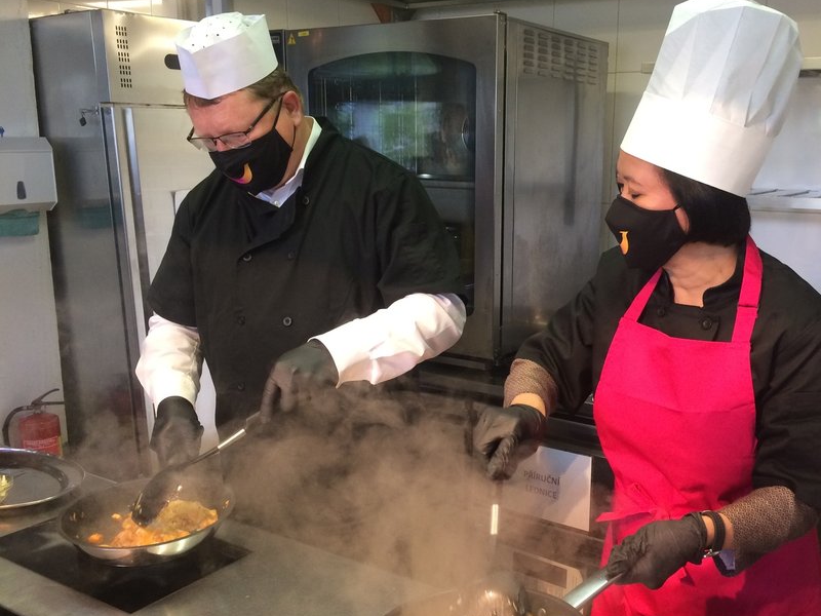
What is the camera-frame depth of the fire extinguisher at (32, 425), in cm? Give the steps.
Edges: (56, 387), (56, 456)
Actual span across the view ≈ 24.6 cm
Apparent span = 456 - 387 = 69 px
Focal length ≈ 860 px
Distance = focal length × actual span / apparent span = 860 × 24.6 / 69 = 306.6 cm
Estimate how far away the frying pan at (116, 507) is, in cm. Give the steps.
Edges: (59, 521), (230, 511)
Actual span across the view ≈ 30.0 cm
Apparent span = √((230 - 59)² + (521 - 511)²) = 171 px
Distance = focal length × actual span / apparent span = 860 × 30.0 / 171 = 150.9 cm
